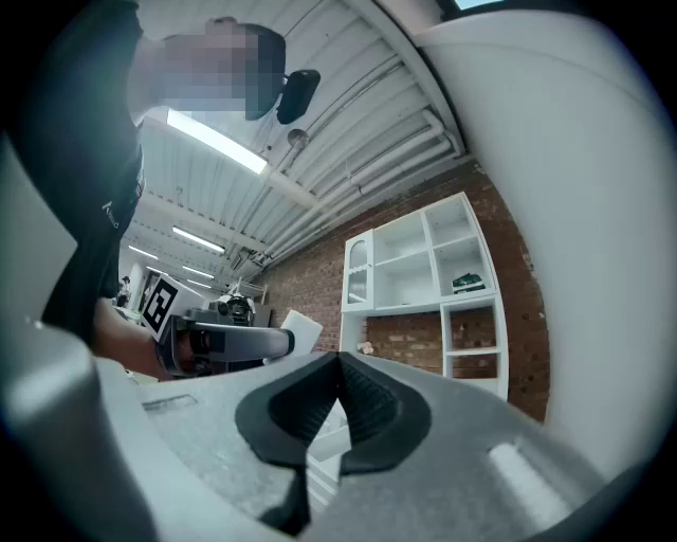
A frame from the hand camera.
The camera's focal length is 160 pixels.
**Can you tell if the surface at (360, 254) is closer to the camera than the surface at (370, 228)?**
Yes.

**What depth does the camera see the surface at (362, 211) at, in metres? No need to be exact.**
2.0 m.

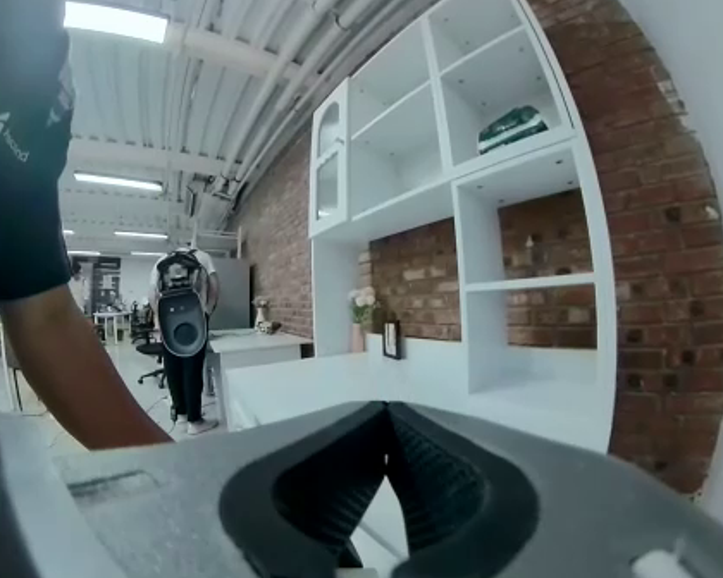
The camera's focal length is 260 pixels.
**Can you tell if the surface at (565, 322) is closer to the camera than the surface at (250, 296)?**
Yes.

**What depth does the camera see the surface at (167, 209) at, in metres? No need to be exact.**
4.3 m.

